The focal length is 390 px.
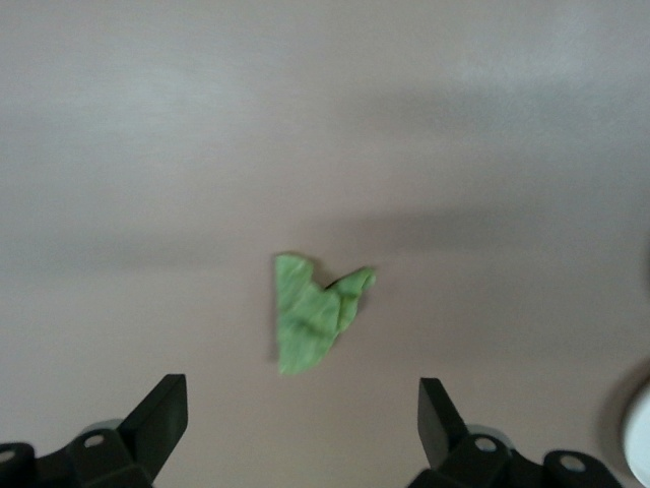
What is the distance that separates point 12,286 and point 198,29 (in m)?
0.290

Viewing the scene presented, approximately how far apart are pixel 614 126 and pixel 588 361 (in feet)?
0.773

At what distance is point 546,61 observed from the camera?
1.029ft

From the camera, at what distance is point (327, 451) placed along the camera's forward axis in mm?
439

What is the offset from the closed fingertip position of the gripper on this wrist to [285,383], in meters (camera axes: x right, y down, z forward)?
(-0.034, 0.078, 0.244)

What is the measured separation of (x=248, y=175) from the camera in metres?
0.338

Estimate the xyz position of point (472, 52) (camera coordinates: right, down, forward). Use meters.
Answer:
(0.115, -0.156, 0.310)

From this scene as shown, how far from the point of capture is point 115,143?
32.7cm

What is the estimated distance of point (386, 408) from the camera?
0.421 m

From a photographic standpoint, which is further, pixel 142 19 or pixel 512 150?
pixel 512 150

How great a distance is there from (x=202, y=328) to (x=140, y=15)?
0.890 feet

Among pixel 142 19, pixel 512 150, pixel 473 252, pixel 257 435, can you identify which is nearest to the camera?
pixel 142 19

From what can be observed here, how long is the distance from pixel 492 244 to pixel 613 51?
0.588 ft

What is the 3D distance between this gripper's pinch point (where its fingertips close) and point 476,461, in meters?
0.082

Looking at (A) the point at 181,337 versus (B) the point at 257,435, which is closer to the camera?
(A) the point at 181,337

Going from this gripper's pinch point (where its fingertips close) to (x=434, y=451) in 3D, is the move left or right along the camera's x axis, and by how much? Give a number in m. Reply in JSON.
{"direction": "right", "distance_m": 0.045}

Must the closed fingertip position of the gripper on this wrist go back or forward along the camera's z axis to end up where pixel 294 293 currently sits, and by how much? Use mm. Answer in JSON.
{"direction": "forward", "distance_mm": 194}

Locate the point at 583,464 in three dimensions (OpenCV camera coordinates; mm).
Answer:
(61, 52, 93)

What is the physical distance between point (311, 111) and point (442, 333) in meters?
0.246

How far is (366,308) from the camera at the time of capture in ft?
1.255

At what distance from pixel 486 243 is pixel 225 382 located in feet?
0.963

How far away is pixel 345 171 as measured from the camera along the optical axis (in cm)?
33.9

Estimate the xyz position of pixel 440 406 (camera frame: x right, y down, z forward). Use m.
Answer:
(0.036, 0.050, 0.125)

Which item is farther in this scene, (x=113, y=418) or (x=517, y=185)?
(x=113, y=418)

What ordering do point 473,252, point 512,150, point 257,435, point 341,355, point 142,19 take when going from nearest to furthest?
point 142,19
point 512,150
point 473,252
point 341,355
point 257,435

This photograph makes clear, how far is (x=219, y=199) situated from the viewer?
1.129 ft

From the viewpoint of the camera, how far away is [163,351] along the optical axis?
15.44 inches
